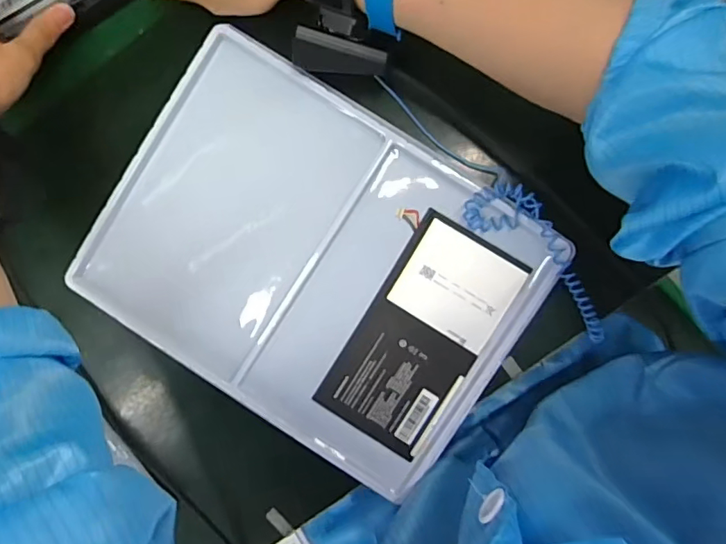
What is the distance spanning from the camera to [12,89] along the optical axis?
35.8 centimetres

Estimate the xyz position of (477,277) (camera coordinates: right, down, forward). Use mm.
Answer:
(87, 4, 392)

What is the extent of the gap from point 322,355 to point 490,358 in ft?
0.428

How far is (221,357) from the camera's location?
1.345 feet

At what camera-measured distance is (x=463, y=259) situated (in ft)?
1.285

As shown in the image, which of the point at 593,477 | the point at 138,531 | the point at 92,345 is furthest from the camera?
the point at 92,345

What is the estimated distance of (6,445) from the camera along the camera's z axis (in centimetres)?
23.3

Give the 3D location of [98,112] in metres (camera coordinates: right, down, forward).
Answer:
(-0.220, -0.133, 0.430)

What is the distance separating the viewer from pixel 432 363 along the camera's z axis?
0.397 meters

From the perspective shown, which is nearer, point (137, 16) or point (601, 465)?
point (601, 465)

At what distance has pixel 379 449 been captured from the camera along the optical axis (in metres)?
0.401

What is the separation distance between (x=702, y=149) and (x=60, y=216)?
1.479 ft

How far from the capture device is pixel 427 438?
1.310ft

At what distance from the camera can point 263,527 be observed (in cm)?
41.9

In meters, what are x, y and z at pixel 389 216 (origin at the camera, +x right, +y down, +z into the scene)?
(0.020, -0.043, 0.399)

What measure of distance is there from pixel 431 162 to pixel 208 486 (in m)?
0.319

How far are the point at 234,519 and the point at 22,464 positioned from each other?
0.758 feet

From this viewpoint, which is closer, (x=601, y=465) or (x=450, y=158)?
(x=601, y=465)

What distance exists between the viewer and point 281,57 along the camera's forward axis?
0.391 metres

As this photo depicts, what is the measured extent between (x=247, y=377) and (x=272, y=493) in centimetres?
9.9

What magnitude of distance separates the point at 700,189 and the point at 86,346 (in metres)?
0.436

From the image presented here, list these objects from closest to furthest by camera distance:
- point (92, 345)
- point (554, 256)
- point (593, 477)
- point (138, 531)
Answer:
1. point (138, 531)
2. point (593, 477)
3. point (554, 256)
4. point (92, 345)

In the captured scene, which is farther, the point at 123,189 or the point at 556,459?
the point at 123,189
